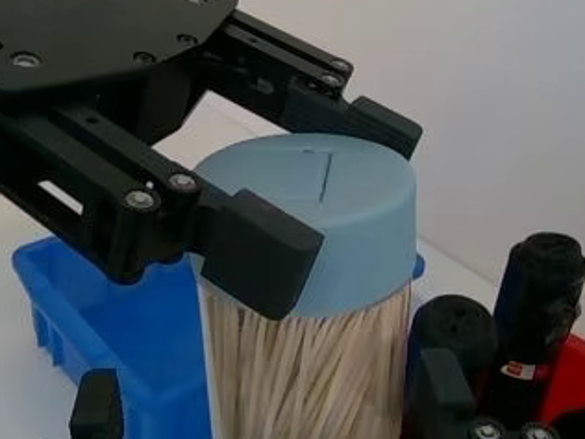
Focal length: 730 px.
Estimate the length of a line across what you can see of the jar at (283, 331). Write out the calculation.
Actual span ≈ 4.6 cm
Edge pixels: (204, 331), (406, 331)
Span in pixels = 406 - 204 = 202 px
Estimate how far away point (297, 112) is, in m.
0.184
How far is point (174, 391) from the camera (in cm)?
39.3
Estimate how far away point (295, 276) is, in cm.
12.8
